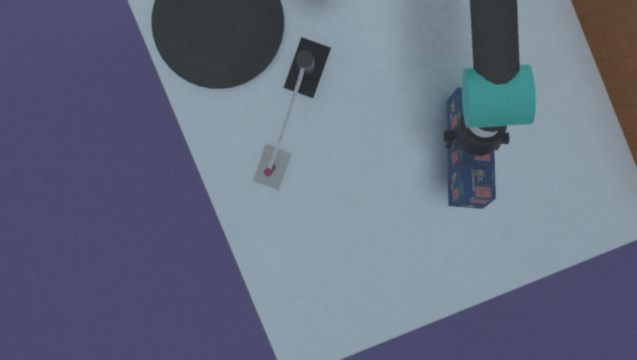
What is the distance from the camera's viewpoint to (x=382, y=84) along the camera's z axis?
94.93 inches

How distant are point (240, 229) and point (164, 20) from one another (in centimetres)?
44.7

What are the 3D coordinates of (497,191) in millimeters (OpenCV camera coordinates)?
(364, 24, 2424)

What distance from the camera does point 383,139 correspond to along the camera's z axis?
2.418 meters

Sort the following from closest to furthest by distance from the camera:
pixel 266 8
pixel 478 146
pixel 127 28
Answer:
pixel 478 146 → pixel 266 8 → pixel 127 28

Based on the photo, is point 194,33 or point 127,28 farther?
point 127,28

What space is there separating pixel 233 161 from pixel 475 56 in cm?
64.5

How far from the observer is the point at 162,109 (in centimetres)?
309.2

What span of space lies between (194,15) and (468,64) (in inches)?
22.06

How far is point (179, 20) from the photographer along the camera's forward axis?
94.46 inches

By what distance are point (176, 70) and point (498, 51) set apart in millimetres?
731

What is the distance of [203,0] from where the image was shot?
2.397 m

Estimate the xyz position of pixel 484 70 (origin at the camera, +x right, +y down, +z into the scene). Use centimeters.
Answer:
(27.3, -17.9, 196.0)

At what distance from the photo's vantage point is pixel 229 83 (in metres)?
2.394

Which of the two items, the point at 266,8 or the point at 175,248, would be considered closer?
the point at 266,8

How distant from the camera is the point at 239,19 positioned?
2.399 metres

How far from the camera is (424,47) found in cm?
240.7

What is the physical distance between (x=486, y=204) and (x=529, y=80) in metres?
0.340

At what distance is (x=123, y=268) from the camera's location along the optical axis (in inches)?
122.68

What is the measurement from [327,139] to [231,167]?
0.203m

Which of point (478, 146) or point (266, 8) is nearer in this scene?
point (478, 146)

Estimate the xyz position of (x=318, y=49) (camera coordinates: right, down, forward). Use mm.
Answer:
(1, -262, 2392)

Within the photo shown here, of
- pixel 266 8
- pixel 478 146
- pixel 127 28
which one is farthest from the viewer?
pixel 127 28
